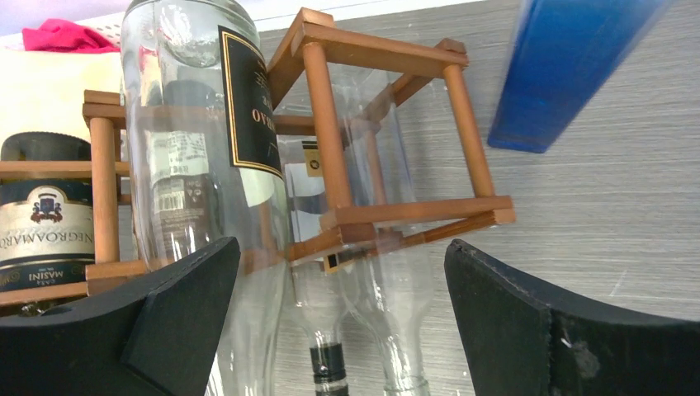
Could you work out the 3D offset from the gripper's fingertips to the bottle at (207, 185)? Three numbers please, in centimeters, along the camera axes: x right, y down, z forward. (-6.6, -2.7, 2.7)
